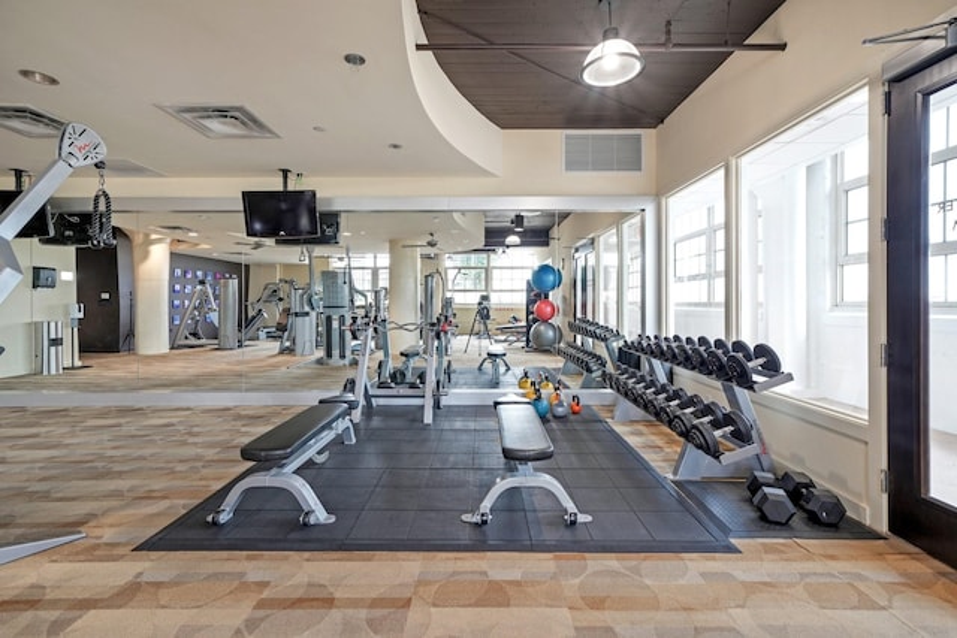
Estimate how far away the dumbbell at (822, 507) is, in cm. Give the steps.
Opposite edges: (800, 507), (845, 507)
Actual size ≈ 23.2 cm
Size in pixels = 845 - 800 = 45 px
Focal length ≈ 450 px
Distance = focal length · actual size / size in pixels = 450 · 23.2 / 45 = 232.0 cm
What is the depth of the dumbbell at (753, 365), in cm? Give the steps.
Opposite edges: (725, 364), (781, 364)
Actual size ≈ 32.1 cm
Size in pixels = 781 - 725 = 56 px
Distance = focal length · actual size / size in pixels = 450 · 32.1 / 56 = 257.9 cm
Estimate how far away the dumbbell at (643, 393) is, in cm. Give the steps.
Opposite edges: (620, 392), (661, 392)
Actual size ≈ 31.4 cm
Size in pixels = 661 - 620 = 41 px
Distance = focal length · actual size / size in pixels = 450 · 31.4 / 41 = 344.6 cm
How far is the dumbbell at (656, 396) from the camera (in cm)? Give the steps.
Opposite edges: (640, 408), (671, 384)
Actual size ≈ 27.9 cm
Size in pixels = √((671 - 640)² + (408 - 384)²) = 39 px
Distance = focal length · actual size / size in pixels = 450 · 27.9 / 39 = 321.9 cm
